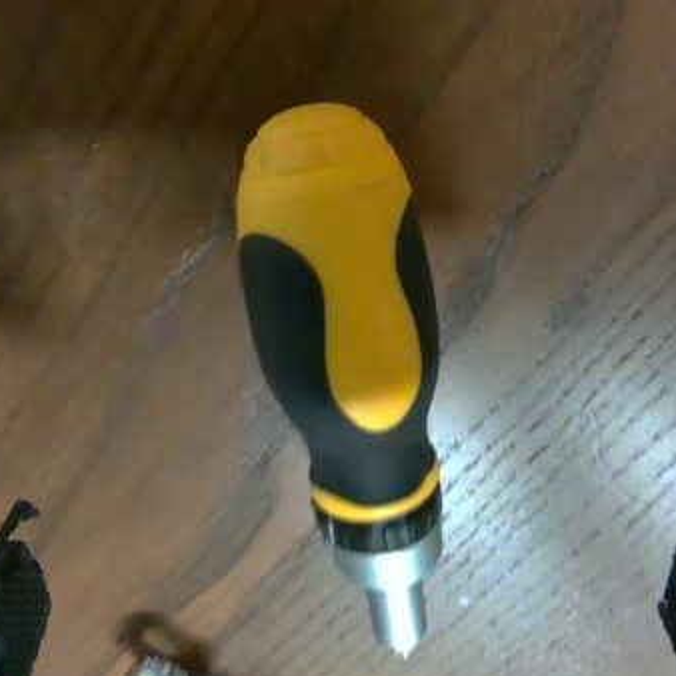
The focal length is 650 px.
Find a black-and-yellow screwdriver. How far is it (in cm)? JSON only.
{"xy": [337, 273], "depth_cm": 8.9}
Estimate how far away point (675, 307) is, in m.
0.123
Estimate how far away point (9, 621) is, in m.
0.086
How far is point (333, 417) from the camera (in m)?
0.099
